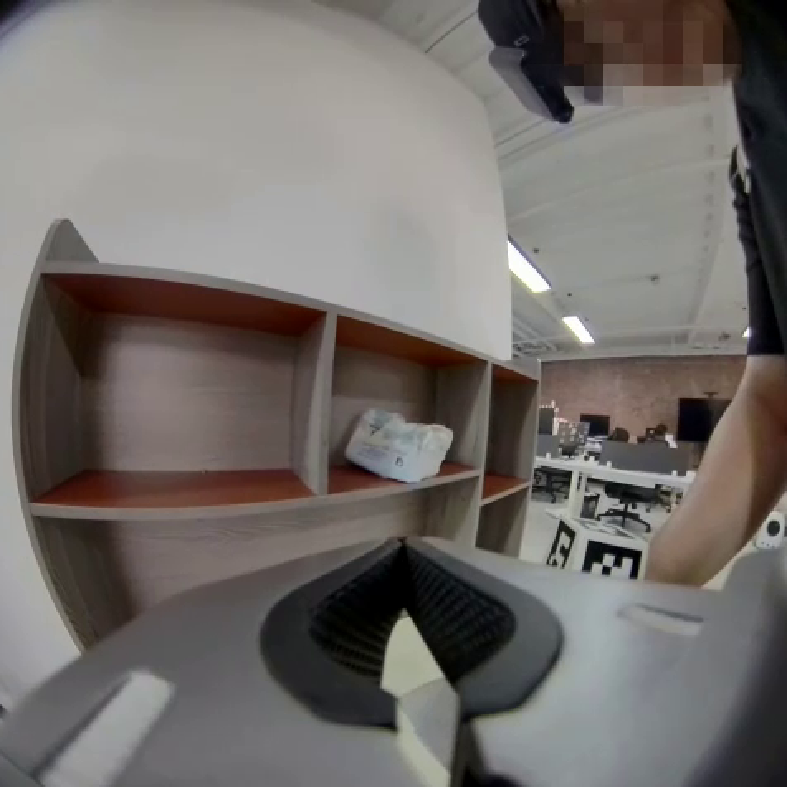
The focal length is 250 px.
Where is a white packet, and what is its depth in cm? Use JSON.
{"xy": [399, 443], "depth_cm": 35.0}
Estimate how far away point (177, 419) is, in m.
0.262
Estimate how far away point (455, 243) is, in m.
0.548
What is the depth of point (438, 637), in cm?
7.9
